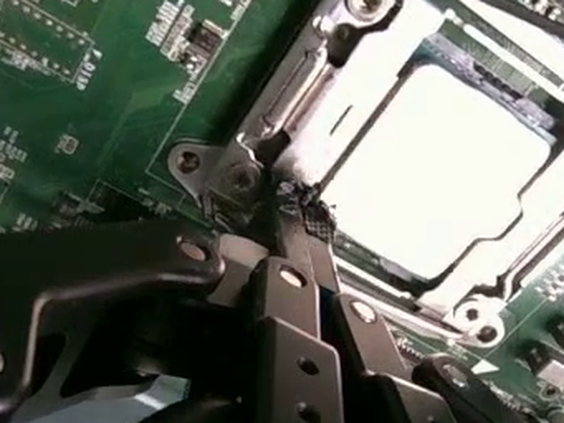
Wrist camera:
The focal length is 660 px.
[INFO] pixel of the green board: (45, 60)
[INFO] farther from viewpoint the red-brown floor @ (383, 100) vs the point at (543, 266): no red-brown floor visible
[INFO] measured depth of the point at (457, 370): 4.8 inches
